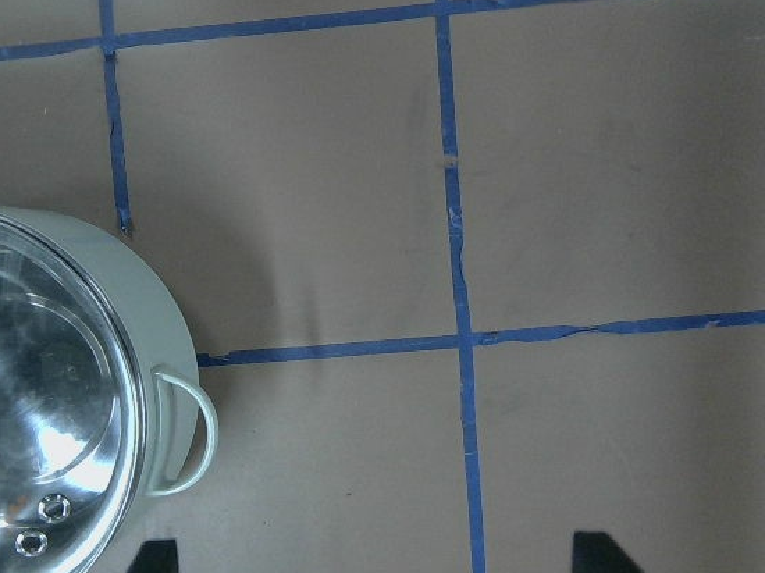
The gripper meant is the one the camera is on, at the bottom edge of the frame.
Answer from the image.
Along the approach axis only, how far from the fingertips to the lid @ [0, 344]? Answer in a sentence.
That'd be 11.6 inches.

To grab the lid @ [0, 344], do I steer left or right? Tell me briefly.
Looks like left.

